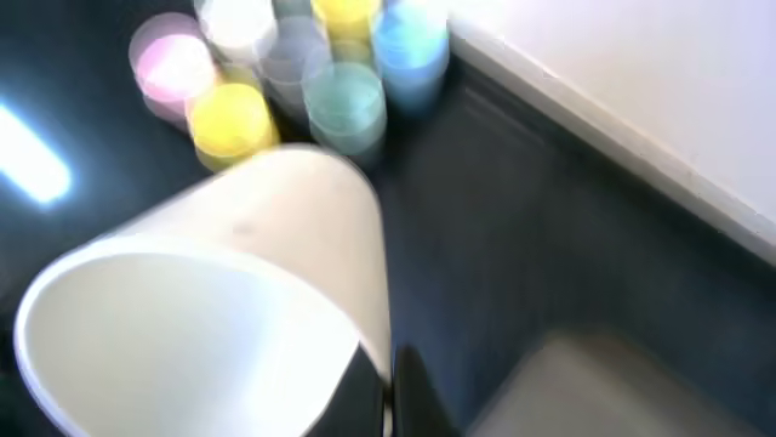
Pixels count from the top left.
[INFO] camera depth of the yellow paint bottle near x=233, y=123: 36.4 cm.
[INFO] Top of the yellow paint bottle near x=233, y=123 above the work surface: 8.9 cm.
